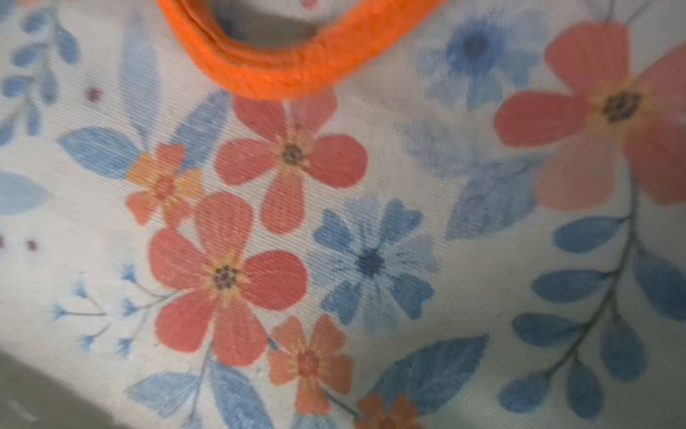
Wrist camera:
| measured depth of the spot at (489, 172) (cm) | 12 |
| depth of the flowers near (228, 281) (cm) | 13 |
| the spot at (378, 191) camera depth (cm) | 12 |
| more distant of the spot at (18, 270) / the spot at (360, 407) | spot at (18, 270) |
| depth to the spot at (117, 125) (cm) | 14 |
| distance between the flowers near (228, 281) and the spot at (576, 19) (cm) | 11 |
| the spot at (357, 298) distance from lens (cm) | 12 |
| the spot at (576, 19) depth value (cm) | 11 |
